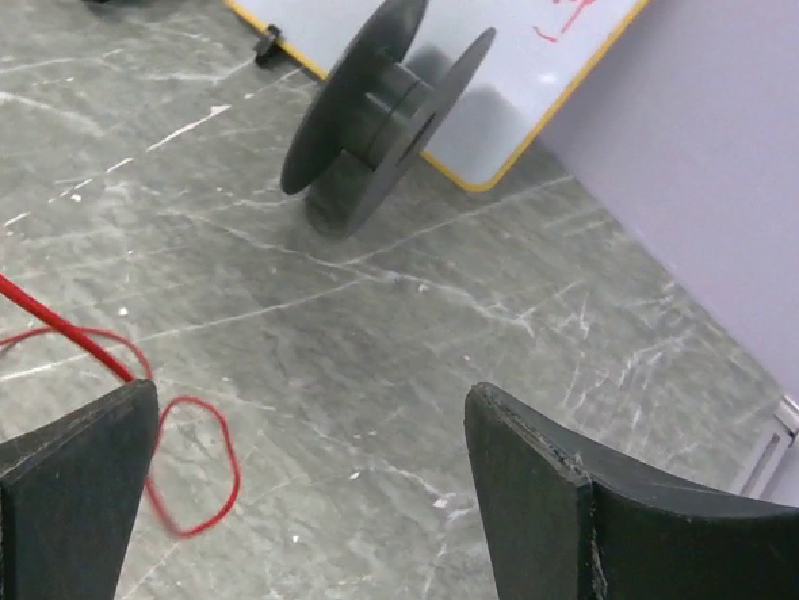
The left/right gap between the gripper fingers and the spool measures 1.5 inches right.
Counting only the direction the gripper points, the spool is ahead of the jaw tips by 13.1 inches.
